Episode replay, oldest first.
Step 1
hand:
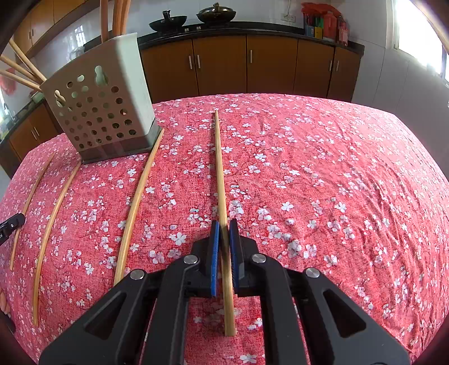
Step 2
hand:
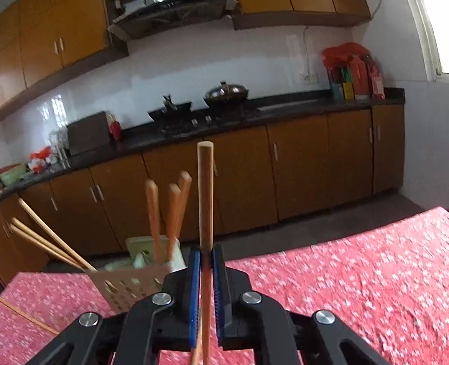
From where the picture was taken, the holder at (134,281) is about 11 inches away.
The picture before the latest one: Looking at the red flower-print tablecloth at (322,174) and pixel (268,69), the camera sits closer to the red flower-print tablecloth at (322,174).
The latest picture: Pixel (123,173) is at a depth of 54 inches.
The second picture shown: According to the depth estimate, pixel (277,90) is 72 inches from the camera.
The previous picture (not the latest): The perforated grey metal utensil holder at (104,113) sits 6 inches from the camera.
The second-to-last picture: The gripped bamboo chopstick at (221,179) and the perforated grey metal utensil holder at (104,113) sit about 6 inches from each other.
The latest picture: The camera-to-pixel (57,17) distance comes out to 44 inches.
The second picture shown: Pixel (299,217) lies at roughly 66 inches from the camera.
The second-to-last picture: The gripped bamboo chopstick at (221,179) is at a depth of 6 inches.
